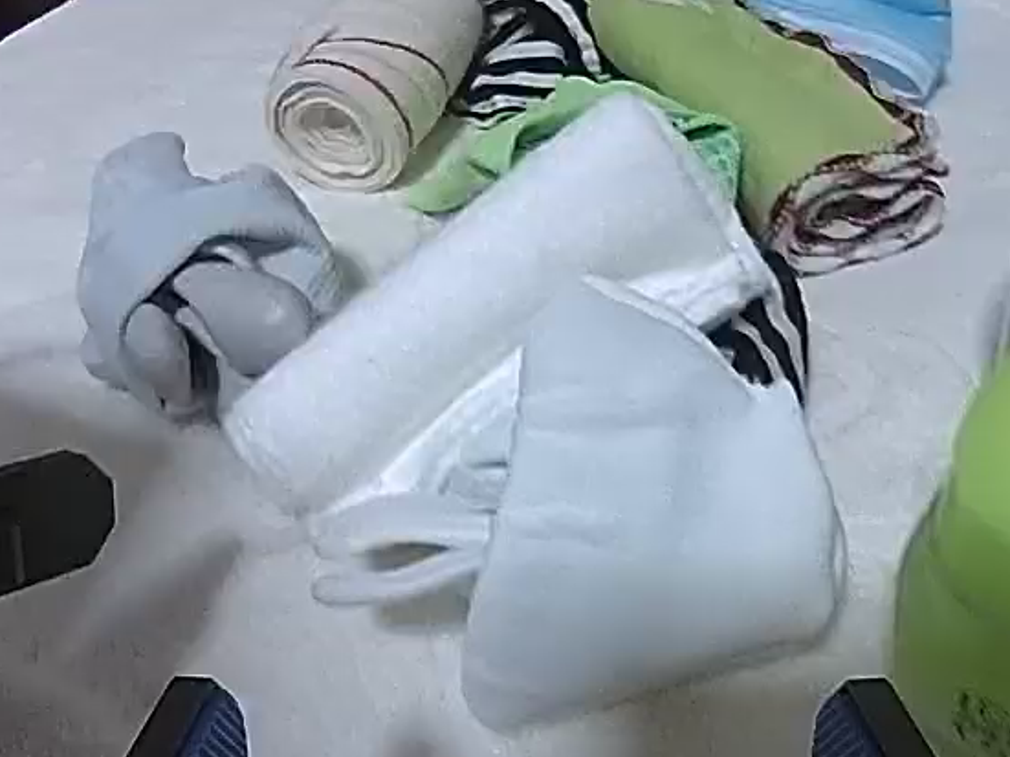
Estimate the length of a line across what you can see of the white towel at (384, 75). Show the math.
True span ~ 4.3 cm
Edges: (316, 27), (442, 116)
Apparent span = sqrt((442 - 316)**2 + (116 - 27)**2) = 154 px
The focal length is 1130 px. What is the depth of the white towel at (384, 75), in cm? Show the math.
Distance from the camera = focal length * true span / apparent span = 1130 * 4.3 / 154 = 31.6 cm
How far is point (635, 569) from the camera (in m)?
0.163
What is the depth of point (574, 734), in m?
0.185
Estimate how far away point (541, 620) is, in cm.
16.3
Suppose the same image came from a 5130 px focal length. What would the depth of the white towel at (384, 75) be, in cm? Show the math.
Distance from the camera = focal length * true span / apparent span = 5130 * 4.3 / 154 = 143.2 cm
